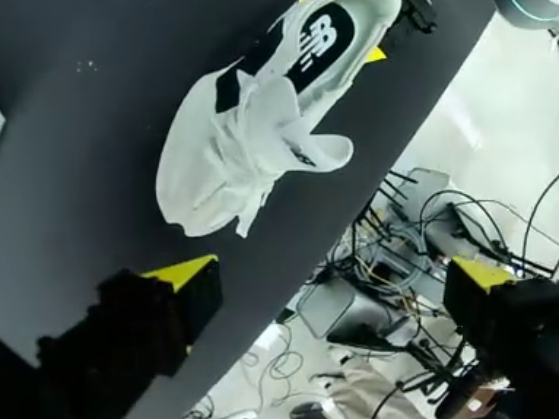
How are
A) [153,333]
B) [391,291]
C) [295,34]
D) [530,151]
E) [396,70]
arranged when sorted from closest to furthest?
1. [153,333]
2. [295,34]
3. [396,70]
4. [391,291]
5. [530,151]

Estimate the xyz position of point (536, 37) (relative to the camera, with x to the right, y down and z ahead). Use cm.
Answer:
(189.9, -122.3, 141.7)

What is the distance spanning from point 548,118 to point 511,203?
832 mm

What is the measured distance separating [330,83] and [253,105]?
92 millimetres

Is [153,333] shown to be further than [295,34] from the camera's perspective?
No

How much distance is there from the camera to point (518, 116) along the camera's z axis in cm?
150.3

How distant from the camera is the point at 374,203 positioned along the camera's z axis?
1.163 metres

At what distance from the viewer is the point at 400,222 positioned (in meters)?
1.125

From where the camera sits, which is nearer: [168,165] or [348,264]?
[168,165]

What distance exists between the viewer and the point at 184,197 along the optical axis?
26.0 cm

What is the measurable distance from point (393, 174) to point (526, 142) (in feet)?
4.559

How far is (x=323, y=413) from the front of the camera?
4.907 ft

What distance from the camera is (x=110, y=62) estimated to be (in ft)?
0.824

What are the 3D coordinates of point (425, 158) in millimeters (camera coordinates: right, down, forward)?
(688, -229, 1327)

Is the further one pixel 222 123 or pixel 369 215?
pixel 369 215

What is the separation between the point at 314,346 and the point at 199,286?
152.7 cm

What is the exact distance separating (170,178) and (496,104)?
1872mm

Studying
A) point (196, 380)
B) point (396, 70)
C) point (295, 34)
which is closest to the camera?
point (295, 34)

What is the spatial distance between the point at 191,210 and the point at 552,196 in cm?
293.0

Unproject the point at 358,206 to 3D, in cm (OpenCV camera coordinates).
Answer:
(9.9, -0.3, 38.1)

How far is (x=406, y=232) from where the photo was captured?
3.601 feet

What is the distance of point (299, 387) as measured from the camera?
152.2 cm

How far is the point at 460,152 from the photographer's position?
139.4cm
